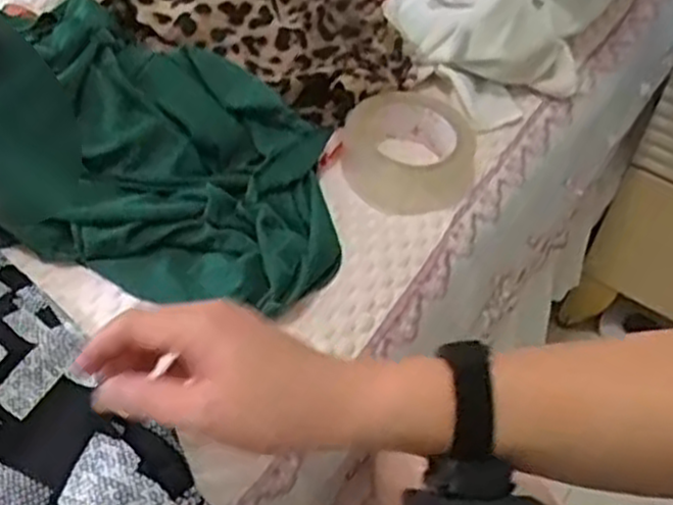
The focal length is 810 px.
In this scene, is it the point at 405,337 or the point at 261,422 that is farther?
the point at 405,337

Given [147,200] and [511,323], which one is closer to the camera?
[147,200]

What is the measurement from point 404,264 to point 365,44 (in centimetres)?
24.3

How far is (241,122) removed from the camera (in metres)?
0.665

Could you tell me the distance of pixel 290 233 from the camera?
599 mm

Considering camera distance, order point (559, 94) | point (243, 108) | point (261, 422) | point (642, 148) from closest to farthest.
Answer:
point (261, 422)
point (243, 108)
point (559, 94)
point (642, 148)

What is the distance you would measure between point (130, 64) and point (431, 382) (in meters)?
0.414

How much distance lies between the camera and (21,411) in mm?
489

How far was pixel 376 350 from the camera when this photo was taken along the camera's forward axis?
0.604 meters

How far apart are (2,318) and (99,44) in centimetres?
26.9

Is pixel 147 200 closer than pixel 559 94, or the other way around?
pixel 147 200

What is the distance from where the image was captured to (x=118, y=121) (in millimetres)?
626

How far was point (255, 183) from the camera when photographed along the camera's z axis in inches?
24.67

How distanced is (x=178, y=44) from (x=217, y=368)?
0.384 meters

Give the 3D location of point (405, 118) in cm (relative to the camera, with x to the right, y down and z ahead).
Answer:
(6.1, -11.8, 72.4)

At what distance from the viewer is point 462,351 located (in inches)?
17.28

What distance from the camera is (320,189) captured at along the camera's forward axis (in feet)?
2.083

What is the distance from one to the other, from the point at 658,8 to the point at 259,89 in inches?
19.00

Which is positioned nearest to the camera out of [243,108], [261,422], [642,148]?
[261,422]

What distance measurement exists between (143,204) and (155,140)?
52mm

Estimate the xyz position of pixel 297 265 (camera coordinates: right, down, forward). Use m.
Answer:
(-0.028, 0.009, 0.577)

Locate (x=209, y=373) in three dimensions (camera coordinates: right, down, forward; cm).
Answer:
(-6.3, 6.0, 40.0)

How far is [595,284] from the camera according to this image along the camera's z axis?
3.783 ft
